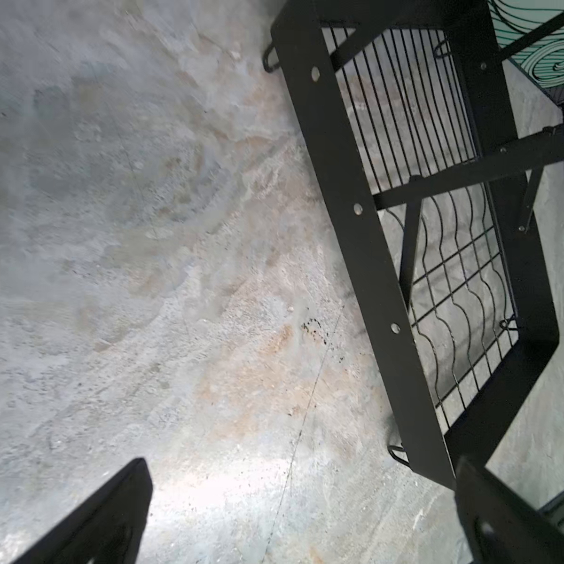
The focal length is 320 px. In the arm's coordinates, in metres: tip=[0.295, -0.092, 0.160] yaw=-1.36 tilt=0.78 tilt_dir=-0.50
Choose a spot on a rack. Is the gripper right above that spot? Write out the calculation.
Rack: pixel (392, 69)
Where the gripper would land: (187, 384)
Error right in the picture: about 0.211 m
Error up in the picture: about 0.304 m
Picture right, in the arm's axes = (cos(yaw), sin(yaw)) = (cos(-1.36), sin(-1.36)) = (0.209, -0.978)
Picture up, in the arm's axes = (-sin(yaw), cos(yaw)) = (0.978, 0.209)
Move = error right * picture right + error up * picture up = 0.211 * (0.209, -0.978) + 0.304 * (0.978, 0.209) = (0.341, -0.143) m
Target = tip + move = (0.295, -0.092) + (0.341, -0.143) = (0.636, -0.235) m
Length of the move = sqrt(0.341^2 + (-0.143)^2) = 0.370 m
Lined up (within 0.02 m)? 0.370 >= 0.02, so no
